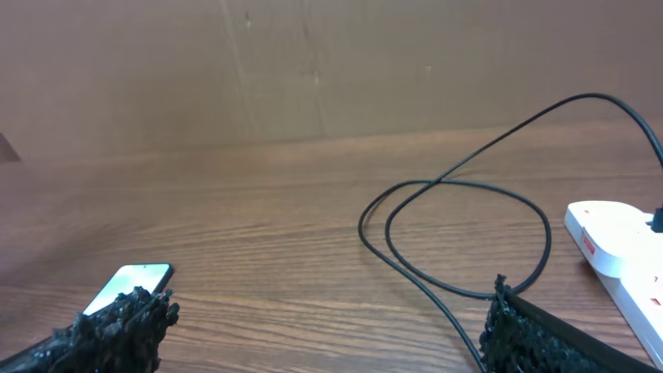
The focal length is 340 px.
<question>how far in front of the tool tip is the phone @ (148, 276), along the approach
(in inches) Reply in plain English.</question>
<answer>Still 9.4 inches.</answer>
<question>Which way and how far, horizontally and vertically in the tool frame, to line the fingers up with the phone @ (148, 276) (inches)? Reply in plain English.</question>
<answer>It's 8.4 inches to the left and 7.5 inches down.</answer>
